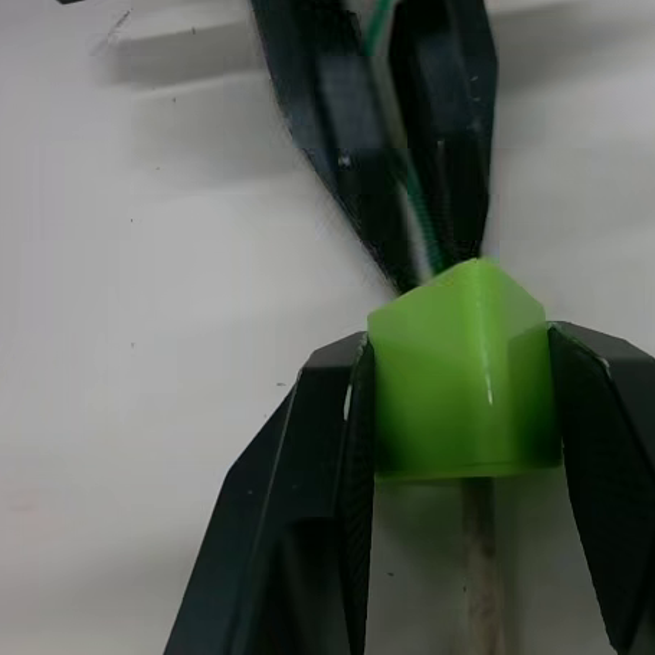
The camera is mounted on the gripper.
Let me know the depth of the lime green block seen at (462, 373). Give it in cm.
About 7.9 cm.
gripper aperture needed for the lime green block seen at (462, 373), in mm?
Approximately 27 mm.
